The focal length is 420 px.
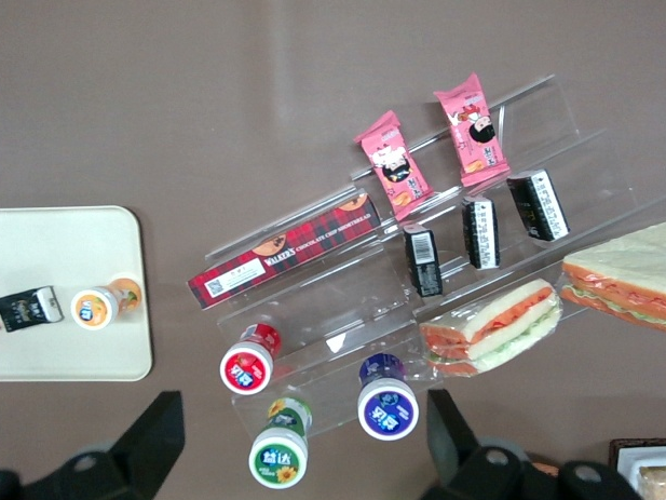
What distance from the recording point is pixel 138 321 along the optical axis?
621mm

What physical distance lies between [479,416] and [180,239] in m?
0.515

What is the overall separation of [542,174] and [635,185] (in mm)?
236

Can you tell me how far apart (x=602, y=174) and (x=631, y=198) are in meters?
0.053

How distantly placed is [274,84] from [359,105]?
0.119m

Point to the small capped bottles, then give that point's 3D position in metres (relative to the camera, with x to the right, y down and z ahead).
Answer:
(303,423), at (-0.031, 0.183, 0.437)

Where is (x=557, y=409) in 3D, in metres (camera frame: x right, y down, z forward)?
(0.335, 0.238, 0.612)

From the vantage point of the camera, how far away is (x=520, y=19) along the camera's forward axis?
53.4 centimetres

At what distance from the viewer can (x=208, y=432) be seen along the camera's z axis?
2.118 ft

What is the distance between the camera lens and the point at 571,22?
531 mm

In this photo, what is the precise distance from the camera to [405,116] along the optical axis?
0.560 metres

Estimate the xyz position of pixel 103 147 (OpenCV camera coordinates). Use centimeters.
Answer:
(-32.6, -14.5, 58.7)

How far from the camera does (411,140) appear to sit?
0.564 meters

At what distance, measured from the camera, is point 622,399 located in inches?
23.77

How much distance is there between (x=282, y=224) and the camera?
0.585m

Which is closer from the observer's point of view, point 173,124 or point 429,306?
point 429,306

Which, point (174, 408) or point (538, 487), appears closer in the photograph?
point (538, 487)

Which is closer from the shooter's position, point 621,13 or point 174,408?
point 174,408
